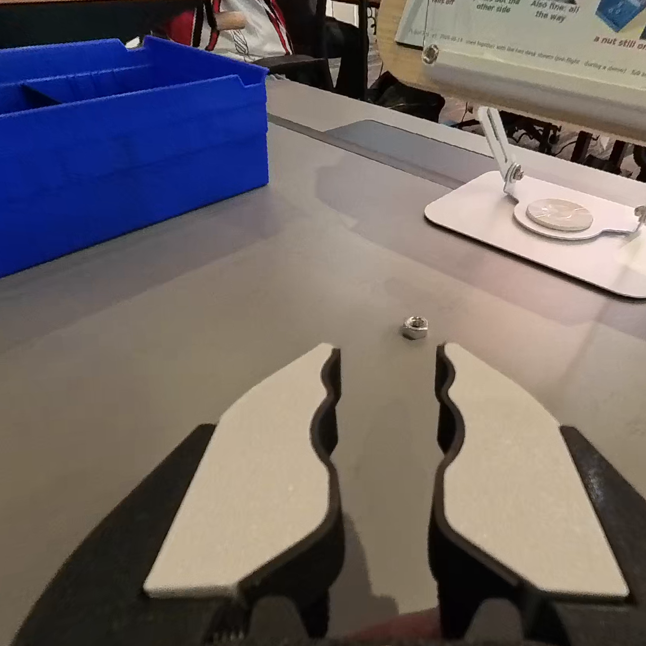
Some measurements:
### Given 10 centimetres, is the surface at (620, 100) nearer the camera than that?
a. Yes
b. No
b

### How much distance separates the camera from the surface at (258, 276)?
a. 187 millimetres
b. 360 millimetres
b

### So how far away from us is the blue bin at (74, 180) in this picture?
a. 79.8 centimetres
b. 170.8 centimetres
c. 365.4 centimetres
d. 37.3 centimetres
d

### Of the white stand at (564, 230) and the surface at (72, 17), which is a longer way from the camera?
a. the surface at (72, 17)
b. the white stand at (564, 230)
a

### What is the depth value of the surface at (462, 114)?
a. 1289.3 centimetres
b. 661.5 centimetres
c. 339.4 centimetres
c

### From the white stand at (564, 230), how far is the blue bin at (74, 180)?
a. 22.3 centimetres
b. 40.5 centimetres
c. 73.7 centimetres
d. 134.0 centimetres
b

